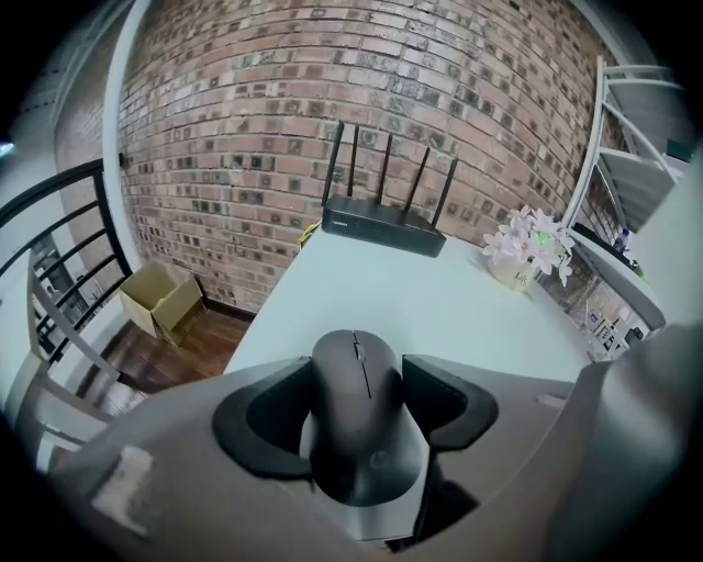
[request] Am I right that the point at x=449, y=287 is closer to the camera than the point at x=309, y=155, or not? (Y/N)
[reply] Y
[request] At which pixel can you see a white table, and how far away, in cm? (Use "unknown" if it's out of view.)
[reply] x=439, y=303, 21 cm
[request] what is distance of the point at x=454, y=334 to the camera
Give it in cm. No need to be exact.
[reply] 17
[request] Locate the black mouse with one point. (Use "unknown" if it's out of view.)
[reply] x=358, y=406
